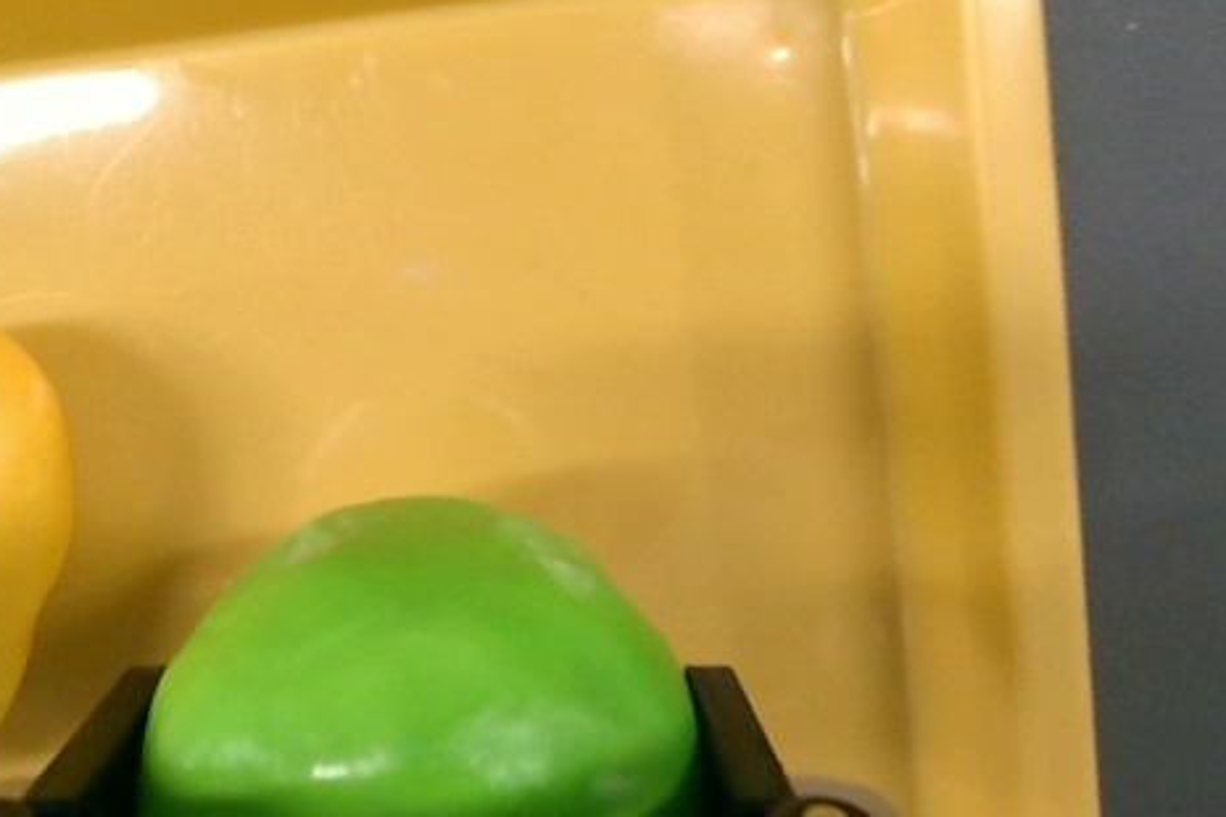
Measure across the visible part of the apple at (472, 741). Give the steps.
True size: about 7.2 cm
Endpoints: (143, 741), (700, 741)
Size in the image = 700 - 143 = 557 px
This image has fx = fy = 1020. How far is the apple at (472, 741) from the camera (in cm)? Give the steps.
Depth = focal length * true size / size in the image = 1020 * 7.2 / 557 = 13.2 cm
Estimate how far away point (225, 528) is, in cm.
20.7
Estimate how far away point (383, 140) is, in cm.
20.1
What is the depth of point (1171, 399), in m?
0.218
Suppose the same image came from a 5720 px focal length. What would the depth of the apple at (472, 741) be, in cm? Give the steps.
Depth = focal length * true size / size in the image = 5720 * 7.2 / 557 = 73.9 cm
